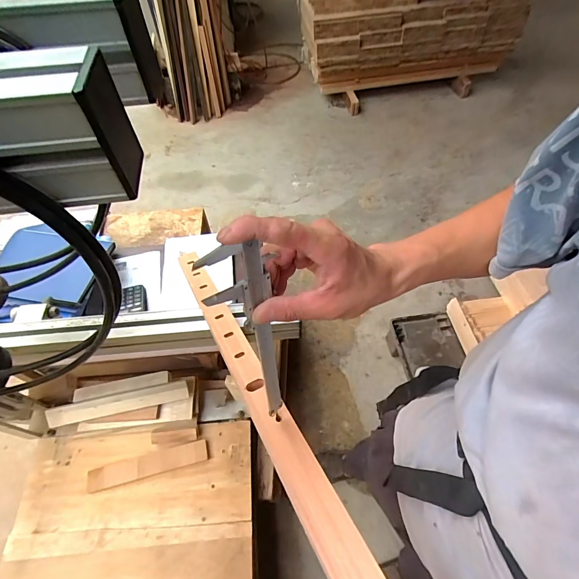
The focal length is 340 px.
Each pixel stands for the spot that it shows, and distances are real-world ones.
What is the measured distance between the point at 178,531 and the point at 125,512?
16.9cm

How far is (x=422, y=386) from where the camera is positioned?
491mm

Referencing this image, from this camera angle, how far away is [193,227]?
4.032ft

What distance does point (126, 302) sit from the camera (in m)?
1.011

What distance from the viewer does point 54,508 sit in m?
1.011

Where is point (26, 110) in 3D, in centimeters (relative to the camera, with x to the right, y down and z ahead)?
(-13.3, -9.0, 17.4)

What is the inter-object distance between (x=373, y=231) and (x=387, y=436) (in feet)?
5.536

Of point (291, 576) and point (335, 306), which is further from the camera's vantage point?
point (291, 576)

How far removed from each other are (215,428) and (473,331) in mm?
1030

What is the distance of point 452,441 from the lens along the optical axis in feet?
1.214

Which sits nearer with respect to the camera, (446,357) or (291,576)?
(291,576)

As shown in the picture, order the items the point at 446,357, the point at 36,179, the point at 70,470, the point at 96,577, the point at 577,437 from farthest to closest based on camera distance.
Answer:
the point at 446,357 > the point at 70,470 > the point at 96,577 > the point at 577,437 > the point at 36,179

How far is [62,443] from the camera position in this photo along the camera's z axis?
43.81 inches

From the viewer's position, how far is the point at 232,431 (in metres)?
1.108

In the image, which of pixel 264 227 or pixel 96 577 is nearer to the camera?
pixel 264 227

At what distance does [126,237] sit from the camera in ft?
3.952

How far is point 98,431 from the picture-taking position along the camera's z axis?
1105mm

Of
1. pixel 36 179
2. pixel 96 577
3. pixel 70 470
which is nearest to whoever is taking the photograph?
pixel 36 179

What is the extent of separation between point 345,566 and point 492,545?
12.8 centimetres

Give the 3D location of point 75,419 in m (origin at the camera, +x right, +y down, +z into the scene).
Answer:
(-0.661, 0.401, 1.063)

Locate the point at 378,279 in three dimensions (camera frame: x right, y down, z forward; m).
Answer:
(0.079, -0.009, 0.306)

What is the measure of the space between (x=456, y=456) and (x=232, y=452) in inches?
34.12

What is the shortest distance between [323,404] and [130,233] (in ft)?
3.243
